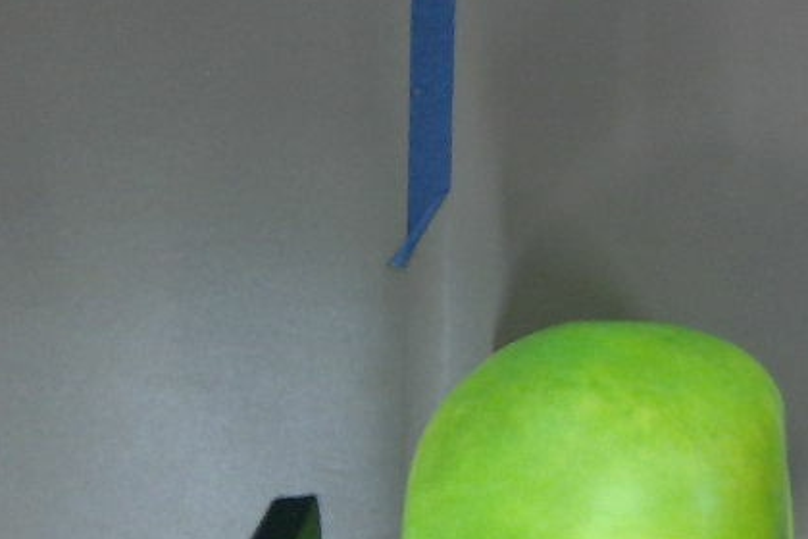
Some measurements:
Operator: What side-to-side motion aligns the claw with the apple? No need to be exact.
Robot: 2 mm right
